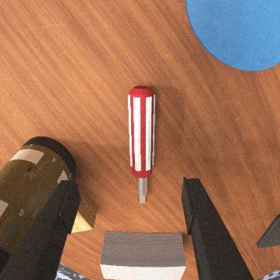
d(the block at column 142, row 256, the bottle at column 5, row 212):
15 centimeters.
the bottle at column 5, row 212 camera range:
9 centimeters.
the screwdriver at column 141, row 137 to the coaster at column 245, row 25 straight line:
11 centimeters.
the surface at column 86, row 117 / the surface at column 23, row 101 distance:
6 centimeters.
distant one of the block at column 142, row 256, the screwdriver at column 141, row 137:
The block.
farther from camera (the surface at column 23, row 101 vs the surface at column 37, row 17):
The surface at column 23, row 101.
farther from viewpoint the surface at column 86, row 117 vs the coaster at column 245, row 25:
The surface at column 86, row 117.
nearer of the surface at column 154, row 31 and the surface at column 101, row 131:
The surface at column 154, row 31.
